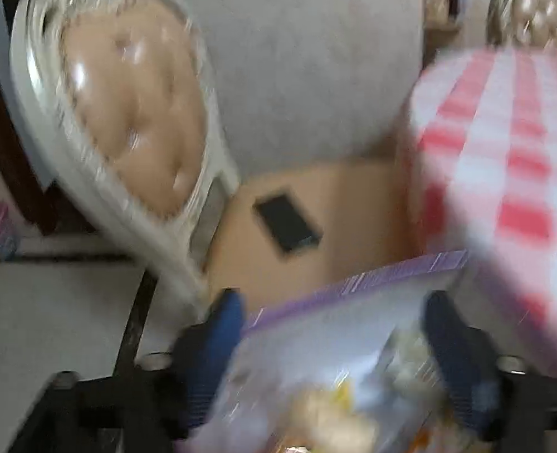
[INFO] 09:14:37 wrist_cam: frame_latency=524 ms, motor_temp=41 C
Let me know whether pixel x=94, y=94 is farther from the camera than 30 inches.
nope
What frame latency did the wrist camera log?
524 ms
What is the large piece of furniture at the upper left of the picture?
An ornate chair with a tufted back
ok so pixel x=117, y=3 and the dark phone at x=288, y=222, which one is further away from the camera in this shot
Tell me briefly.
It would be the dark phone at x=288, y=222.
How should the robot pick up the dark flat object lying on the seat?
Grip it gently by its long edges and avoid squeezing or dropping it.
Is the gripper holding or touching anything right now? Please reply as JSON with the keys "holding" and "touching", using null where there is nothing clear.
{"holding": null, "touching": null}
